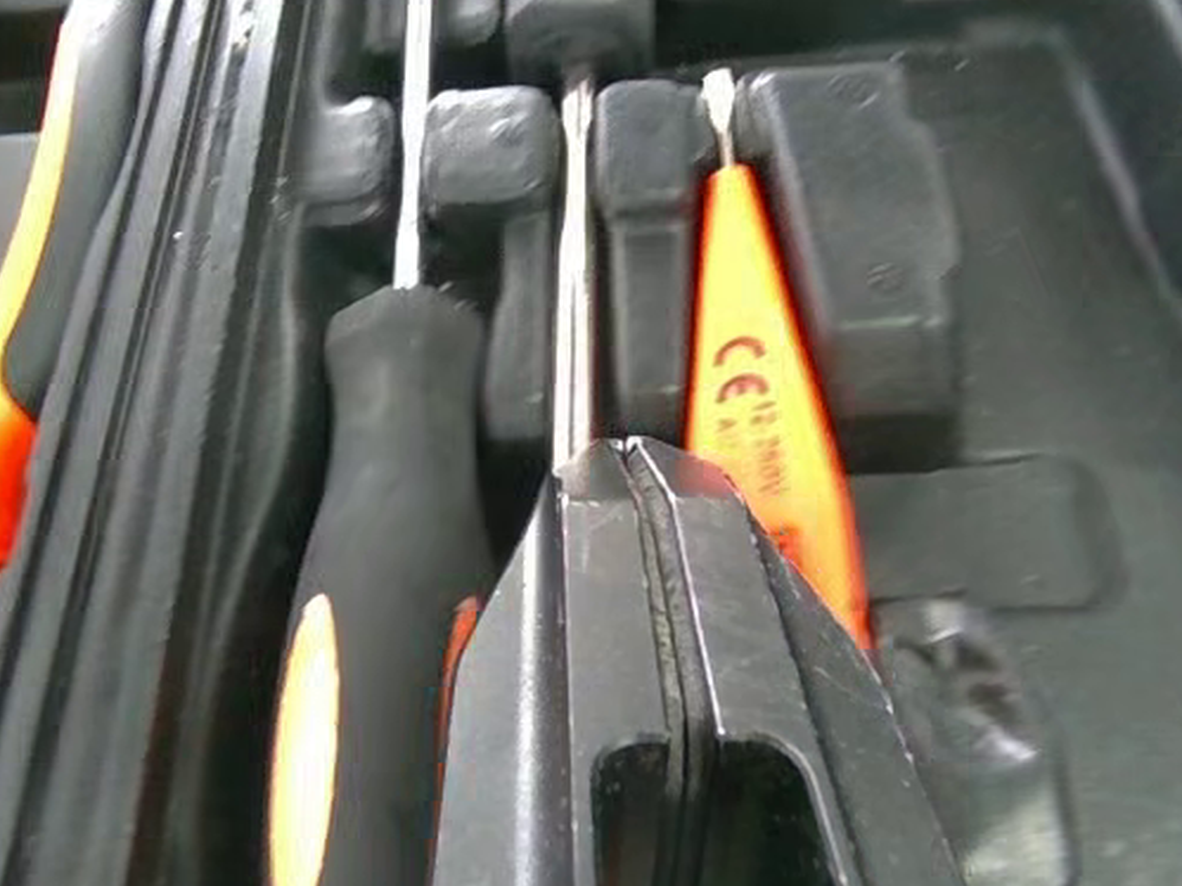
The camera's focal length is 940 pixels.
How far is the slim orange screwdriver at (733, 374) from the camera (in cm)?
11.0
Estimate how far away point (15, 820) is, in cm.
9.0
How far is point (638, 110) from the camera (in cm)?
12.3
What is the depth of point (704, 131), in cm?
12.3
